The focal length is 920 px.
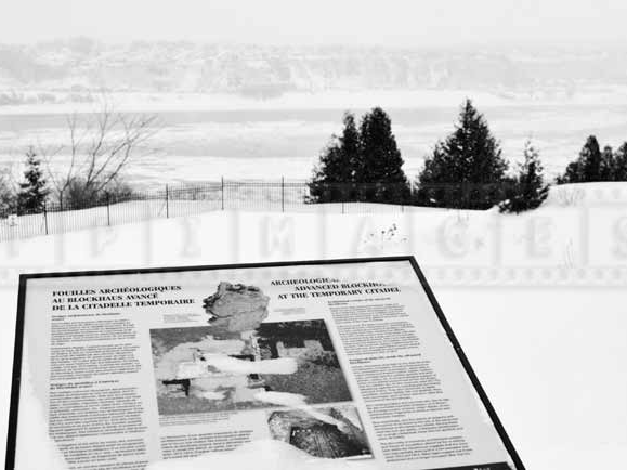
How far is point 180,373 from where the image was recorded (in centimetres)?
458

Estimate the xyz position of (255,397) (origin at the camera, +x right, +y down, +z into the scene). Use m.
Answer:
(-0.29, 0.80, 4.51)

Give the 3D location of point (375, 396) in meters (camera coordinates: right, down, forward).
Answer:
(0.31, 0.81, 4.61)

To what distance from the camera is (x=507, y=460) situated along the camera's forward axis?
4.48 metres

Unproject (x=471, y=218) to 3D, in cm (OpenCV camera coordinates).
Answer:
(259, -28, 1502)

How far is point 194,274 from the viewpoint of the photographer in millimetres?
5324

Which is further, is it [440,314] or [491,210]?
[491,210]

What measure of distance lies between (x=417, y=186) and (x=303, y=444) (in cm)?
2544

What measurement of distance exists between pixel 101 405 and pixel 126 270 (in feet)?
3.46

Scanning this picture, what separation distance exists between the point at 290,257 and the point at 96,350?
8.55 m

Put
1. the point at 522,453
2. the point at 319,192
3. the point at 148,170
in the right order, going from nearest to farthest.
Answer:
1. the point at 522,453
2. the point at 319,192
3. the point at 148,170

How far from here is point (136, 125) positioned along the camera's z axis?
35.6 m

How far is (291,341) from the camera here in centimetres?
485

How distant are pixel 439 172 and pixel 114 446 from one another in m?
28.1

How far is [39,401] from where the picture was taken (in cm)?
442

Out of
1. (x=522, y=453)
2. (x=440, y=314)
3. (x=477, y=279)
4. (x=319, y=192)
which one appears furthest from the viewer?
(x=319, y=192)

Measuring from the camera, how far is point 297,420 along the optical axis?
4428 mm

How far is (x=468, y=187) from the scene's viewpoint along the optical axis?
2654 cm

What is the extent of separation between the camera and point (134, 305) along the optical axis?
5.02m

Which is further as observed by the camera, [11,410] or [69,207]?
[69,207]

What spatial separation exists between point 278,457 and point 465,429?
3.14 ft

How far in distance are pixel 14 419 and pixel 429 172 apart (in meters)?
28.6

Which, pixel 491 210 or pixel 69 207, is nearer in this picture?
pixel 491 210
